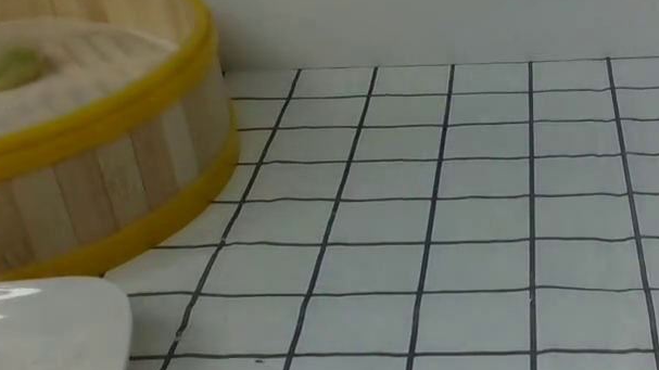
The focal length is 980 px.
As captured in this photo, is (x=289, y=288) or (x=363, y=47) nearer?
(x=289, y=288)

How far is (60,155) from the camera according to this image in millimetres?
420

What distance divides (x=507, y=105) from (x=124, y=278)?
223mm

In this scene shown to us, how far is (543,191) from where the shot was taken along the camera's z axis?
45.4cm

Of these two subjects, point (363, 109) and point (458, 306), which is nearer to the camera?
point (458, 306)

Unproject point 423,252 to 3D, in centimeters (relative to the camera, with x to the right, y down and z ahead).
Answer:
(4.0, 2.9, 42.4)

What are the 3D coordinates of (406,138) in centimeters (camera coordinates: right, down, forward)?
(4.0, -2.5, 51.7)

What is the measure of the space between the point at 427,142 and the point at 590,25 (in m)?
0.134

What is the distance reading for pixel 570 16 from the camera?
56.6 cm

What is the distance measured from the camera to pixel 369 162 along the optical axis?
0.501 m

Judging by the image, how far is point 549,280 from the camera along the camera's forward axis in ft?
1.283

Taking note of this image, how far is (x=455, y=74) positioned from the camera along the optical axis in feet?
1.907

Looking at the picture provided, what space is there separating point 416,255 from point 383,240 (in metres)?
0.020

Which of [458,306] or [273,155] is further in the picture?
[273,155]

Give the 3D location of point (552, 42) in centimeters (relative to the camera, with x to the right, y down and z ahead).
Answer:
(13.0, -8.4, 57.5)

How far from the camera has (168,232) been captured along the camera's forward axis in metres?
0.464

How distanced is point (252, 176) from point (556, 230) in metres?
0.161

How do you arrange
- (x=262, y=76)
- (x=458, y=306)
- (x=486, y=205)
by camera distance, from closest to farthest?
(x=458, y=306), (x=486, y=205), (x=262, y=76)

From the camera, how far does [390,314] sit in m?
0.388

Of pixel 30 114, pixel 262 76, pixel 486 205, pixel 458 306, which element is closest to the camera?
pixel 458 306

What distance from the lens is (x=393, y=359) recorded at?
0.363m

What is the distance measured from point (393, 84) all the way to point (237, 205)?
0.144m

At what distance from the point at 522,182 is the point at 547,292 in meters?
0.089
